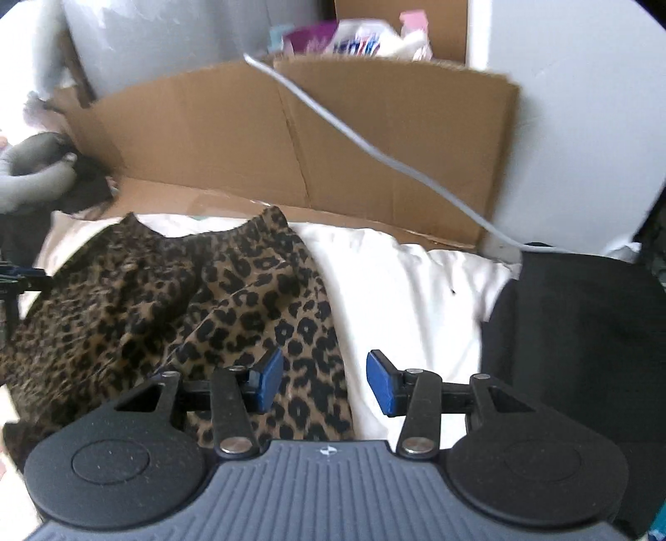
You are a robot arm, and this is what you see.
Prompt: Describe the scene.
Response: A two-fingered gripper with blue tips faces a leopard-print cloth lying on a white sheet. Behind them is an open cardboard box with a white cable across it, and black fabric lies on the right. A few packages sit beyond the box at the top.

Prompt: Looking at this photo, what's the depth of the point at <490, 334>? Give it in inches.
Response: 9.7 in

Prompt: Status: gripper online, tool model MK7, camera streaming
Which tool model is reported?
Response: MK7

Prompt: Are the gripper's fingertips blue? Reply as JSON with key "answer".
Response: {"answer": "yes"}

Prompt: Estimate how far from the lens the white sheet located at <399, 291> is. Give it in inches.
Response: 11.5 in

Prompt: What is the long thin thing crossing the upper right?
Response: A white cable

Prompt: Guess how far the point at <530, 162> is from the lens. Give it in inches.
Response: 9.3 in

